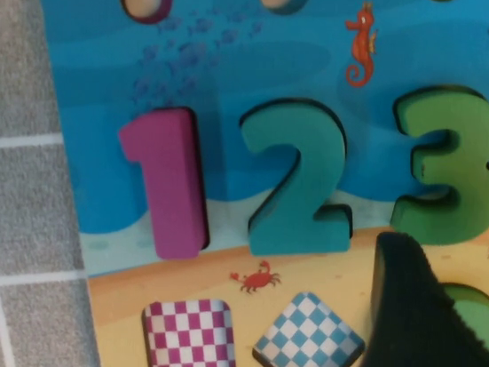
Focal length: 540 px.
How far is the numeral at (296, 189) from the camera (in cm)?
13.9
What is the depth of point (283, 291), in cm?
14.9
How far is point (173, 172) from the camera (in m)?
0.131
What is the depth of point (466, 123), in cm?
13.1
